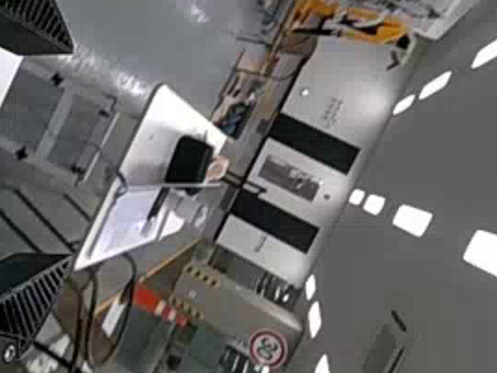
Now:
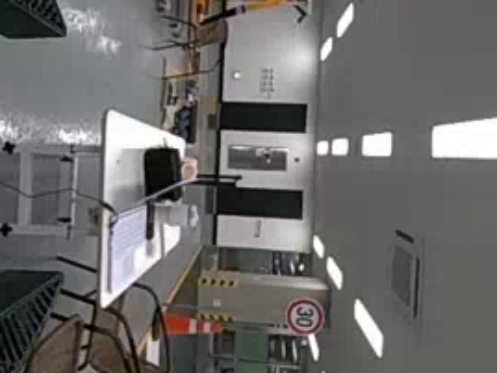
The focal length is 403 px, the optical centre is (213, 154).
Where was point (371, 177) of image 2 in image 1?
[391, 247]
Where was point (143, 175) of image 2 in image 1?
[170, 158]
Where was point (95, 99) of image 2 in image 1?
[162, 59]
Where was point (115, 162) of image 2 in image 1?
[148, 137]
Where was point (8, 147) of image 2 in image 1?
[56, 79]
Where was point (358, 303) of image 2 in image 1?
[324, 359]
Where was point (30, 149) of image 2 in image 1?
[76, 89]
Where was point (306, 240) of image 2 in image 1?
[302, 275]
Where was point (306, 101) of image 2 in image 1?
[361, 145]
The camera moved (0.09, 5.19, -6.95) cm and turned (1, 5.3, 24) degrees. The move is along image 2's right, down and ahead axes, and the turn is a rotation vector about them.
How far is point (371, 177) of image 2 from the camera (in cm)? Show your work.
Match in image 1: (391, 247)
Lens distortion: small
Corrected for the turn = (391, 247) rotated by (-1, -5.3, -24) degrees = (372, 180)
Parallax in y = 180 - 177 = 3 px, too small to triangulate
Depth ≈ 542.3 cm
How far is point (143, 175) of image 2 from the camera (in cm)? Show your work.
Match in image 1: (170, 158)
Lens distortion: small
Corrected for the turn = (170, 158) rotated by (-1, -5.3, -24) degrees = (140, 190)
Parallax in y = 190 - 175 = 15 px
Pixels from centre = 190 - 154 = 36 px
Depth = (focal length · move down - pixels from centre · move ahead) / parallax = (403 · 5.19 - 36 · (-6.95)) / 15 = (2091.57 - (-250.2)) / 15 = 2341.77 / 15 = 156.1 cm
